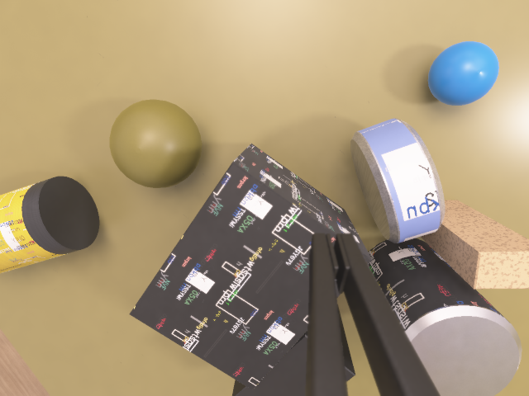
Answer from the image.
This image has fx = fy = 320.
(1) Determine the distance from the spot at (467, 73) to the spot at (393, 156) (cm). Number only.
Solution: 8
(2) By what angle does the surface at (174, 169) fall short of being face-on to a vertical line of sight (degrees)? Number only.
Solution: 49
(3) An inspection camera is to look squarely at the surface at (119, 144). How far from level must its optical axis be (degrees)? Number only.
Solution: 63
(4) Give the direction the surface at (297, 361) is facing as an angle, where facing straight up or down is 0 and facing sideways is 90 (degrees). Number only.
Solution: 0
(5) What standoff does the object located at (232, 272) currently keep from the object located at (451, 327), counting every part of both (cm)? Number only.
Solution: 4
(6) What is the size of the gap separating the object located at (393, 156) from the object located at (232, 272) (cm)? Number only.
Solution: 2
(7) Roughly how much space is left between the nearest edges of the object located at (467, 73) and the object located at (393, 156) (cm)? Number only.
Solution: 3
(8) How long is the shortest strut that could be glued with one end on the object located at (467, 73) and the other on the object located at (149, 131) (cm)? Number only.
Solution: 17
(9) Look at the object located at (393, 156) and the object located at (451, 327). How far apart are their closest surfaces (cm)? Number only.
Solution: 2
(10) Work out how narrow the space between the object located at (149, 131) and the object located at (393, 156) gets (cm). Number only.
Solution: 11
